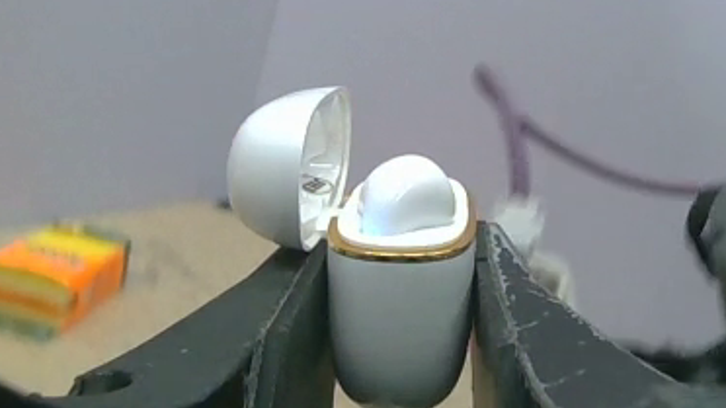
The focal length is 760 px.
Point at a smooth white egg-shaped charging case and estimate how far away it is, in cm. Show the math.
Location: (403, 237)
Endpoints: (285, 95), (458, 376)
Span in pixels = sqrt((458 - 285)^2 + (376 - 95)^2) = 330 px
Actual span ≈ 5.1 cm
Distance from the camera = focal length * actual span / span in pixels = 760 * 5.1 / 330 = 11.7 cm
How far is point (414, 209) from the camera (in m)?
0.113
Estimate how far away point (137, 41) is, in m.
0.841
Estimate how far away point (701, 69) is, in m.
0.770
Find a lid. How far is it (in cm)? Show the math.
Location: (289, 149)
Endpoints: (280, 244), (294, 94)
Span in pixels = sqrt((294 - 280)^2 + (244 - 94)^2) = 151 px
Actual span ≈ 2.4 cm
Distance from the camera = focal length * actual span / span in pixels = 760 * 2.4 / 151 = 12.1 cm
